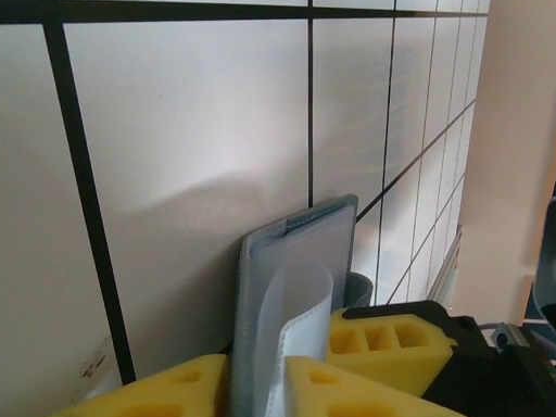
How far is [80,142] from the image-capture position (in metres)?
0.080

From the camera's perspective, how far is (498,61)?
23.38 inches

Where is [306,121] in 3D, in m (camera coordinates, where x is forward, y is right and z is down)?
(0.162, 0.011, -0.033)

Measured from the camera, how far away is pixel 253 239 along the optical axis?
0.446 feet

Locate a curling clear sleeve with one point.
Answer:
(301, 303)

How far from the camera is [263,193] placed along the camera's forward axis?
142 millimetres

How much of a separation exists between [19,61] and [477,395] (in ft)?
0.565

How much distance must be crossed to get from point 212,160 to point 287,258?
0.162ft

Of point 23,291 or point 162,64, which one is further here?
point 162,64

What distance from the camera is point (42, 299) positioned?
77mm

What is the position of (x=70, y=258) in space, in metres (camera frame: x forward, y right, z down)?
(0.081, -0.041, 0.010)

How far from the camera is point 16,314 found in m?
0.073

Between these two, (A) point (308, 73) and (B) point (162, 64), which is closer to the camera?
(B) point (162, 64)

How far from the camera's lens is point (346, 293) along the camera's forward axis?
0.670ft

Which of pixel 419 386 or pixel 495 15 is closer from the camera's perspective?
pixel 419 386

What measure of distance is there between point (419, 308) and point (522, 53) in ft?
1.802

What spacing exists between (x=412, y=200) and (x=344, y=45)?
193 mm

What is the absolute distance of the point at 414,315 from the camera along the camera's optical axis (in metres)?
0.162
